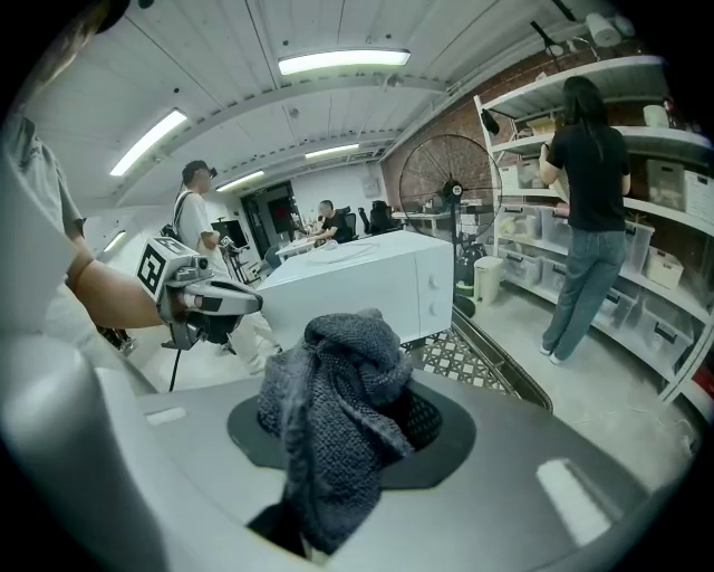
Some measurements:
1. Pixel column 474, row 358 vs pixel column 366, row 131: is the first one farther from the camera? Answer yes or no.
no
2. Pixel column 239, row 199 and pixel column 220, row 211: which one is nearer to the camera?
pixel column 220, row 211
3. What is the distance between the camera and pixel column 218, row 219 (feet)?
approx. 10.1 ft
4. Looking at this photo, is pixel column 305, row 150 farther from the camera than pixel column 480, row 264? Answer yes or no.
yes
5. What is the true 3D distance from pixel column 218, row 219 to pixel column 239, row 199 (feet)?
approx. 5.3 ft
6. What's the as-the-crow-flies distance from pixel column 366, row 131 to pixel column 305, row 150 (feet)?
approx. 4.6 ft
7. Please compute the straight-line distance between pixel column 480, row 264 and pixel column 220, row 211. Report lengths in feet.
approx. 17.6 ft
